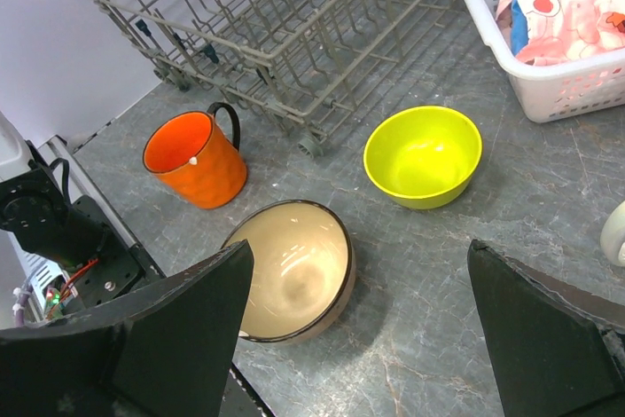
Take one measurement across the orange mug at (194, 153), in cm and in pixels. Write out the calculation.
True size ≈ 11.5 cm
Endpoints: (181, 114), (214, 208)
Apparent size = √((214 - 181)² + (208 - 114)²) = 100 px
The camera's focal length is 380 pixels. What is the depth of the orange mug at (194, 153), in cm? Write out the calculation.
Distance = focal length · true size / apparent size = 380 · 11.5 / 100 = 43.7 cm
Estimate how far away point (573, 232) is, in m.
0.34
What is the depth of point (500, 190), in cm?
38.2
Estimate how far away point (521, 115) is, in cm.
42.3
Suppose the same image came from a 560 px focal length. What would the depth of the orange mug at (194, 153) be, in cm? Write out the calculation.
Distance = focal length · true size / apparent size = 560 · 11.5 / 100 = 64.4 cm
